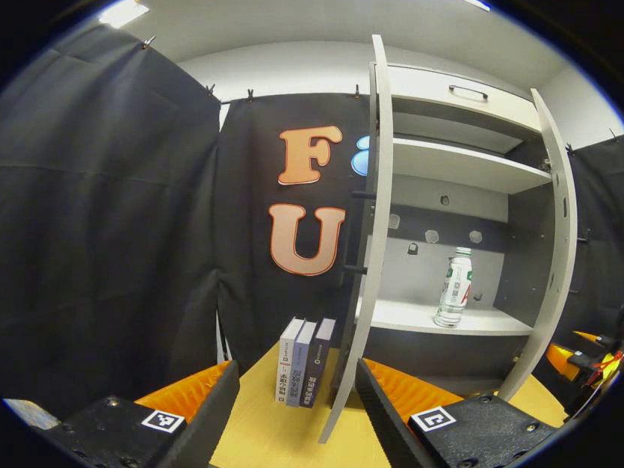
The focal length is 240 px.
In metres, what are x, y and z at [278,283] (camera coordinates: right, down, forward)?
(-0.141, 0.237, 0.979)

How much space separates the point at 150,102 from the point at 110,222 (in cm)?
46.0

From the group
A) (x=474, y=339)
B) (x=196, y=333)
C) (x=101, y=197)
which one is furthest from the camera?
(x=196, y=333)

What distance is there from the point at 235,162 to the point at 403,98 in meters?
0.775

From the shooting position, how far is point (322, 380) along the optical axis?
2.165 feet

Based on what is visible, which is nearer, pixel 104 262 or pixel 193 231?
pixel 104 262

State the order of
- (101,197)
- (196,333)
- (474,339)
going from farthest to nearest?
(196,333) > (474,339) > (101,197)

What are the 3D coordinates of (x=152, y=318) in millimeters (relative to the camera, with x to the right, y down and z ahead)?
(-542, 317, 636)

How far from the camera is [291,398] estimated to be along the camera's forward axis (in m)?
0.512

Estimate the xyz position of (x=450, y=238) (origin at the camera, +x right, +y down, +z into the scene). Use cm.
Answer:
(45.5, 0.7, 69.4)

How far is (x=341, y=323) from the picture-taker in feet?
3.030

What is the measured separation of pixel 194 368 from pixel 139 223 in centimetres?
75.7

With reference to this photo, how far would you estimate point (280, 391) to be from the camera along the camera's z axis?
1.708ft

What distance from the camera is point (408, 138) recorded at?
0.697 metres

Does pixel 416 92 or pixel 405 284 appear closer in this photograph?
pixel 416 92

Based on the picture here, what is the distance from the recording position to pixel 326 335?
51.3 centimetres

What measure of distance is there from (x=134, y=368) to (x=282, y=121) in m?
1.298

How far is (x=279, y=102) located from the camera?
102.9cm

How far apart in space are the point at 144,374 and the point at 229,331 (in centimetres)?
49.6

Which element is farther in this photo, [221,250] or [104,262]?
[221,250]

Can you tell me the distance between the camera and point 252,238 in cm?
101.8

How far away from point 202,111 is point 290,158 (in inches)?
18.65
